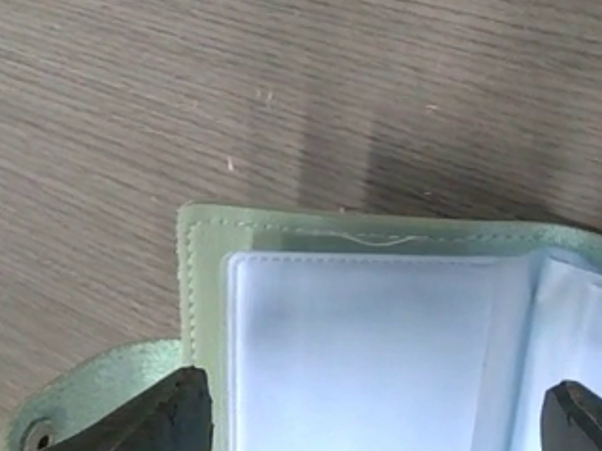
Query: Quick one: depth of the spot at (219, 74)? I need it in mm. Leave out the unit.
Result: 208
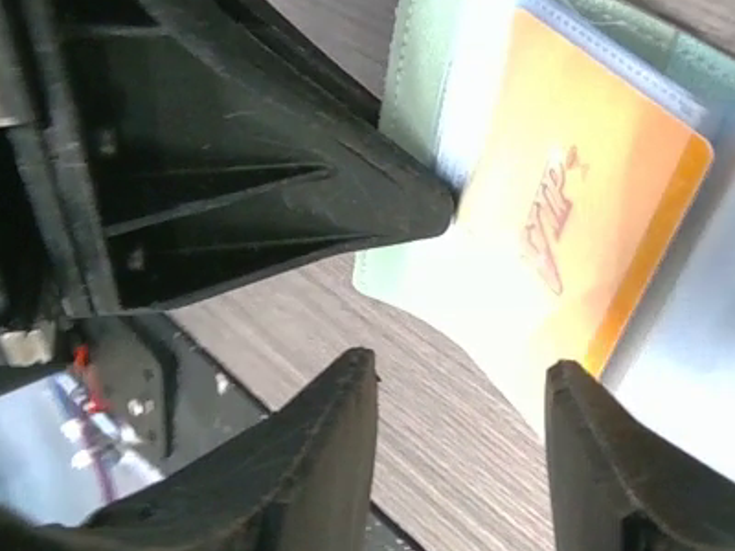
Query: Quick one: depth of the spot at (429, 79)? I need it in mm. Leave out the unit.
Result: 179
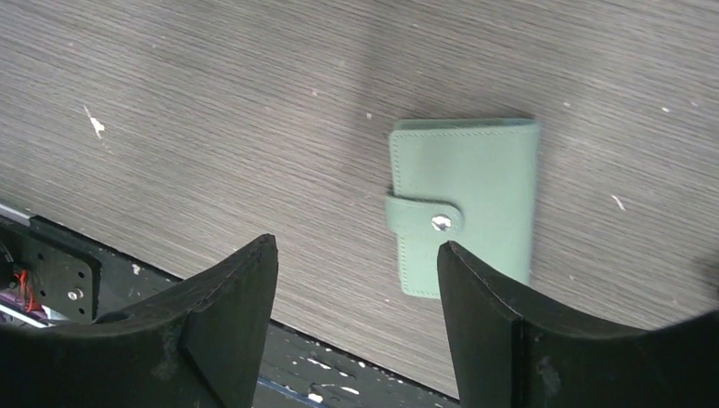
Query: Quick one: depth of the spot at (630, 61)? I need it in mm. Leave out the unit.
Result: 188
